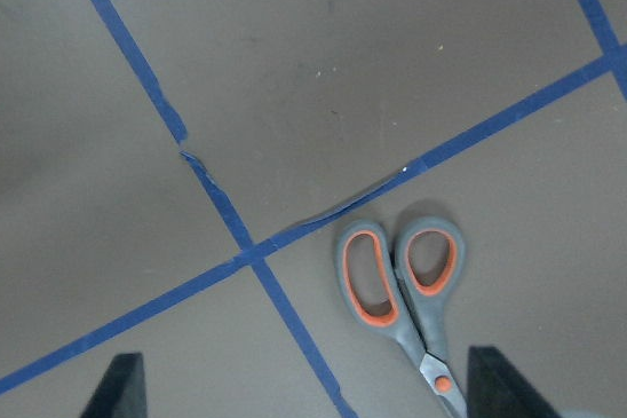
The scissors at [399, 305] is positioned to the gripper's right.
Along the gripper's pointing direction, the scissors at [399, 305] lies ahead of the fingertips by 16.4 centimeters.
